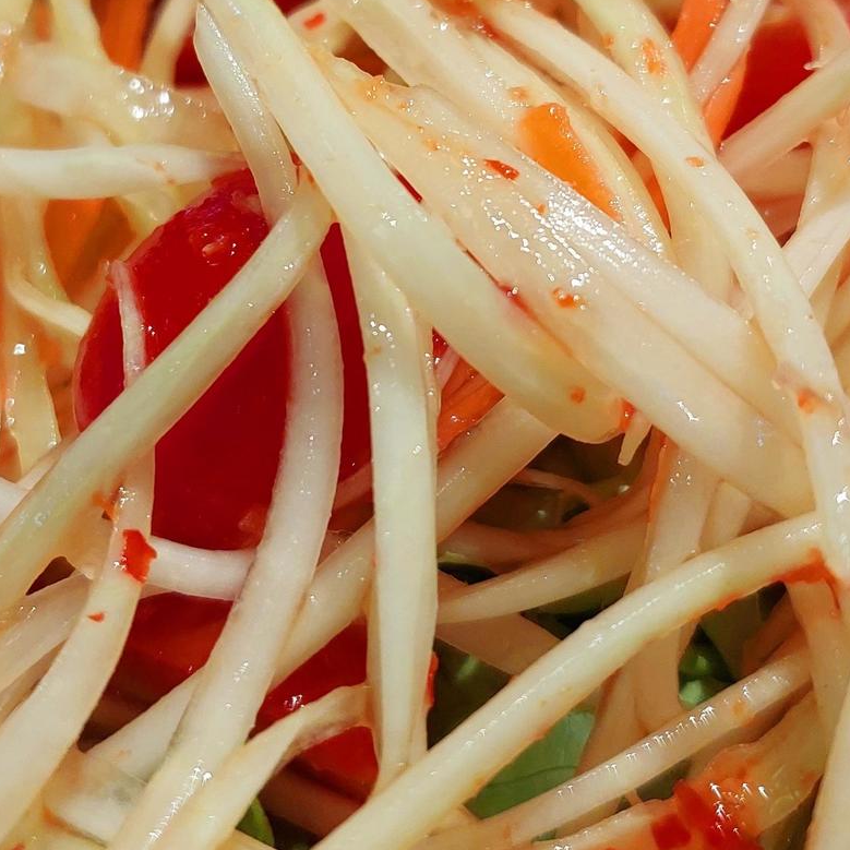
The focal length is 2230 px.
> From this vantage point, how far off is the red tomato half at pixel 241,396 (cm)? Just the number.
16.2
> I'd like the distance from the camera to the spot at pixel 552,250. (Unit: cm) Just the number.
15.2
> From this vantage point, how far off is the spot at pixel 531,360 (cm)? Just the number.
15.1
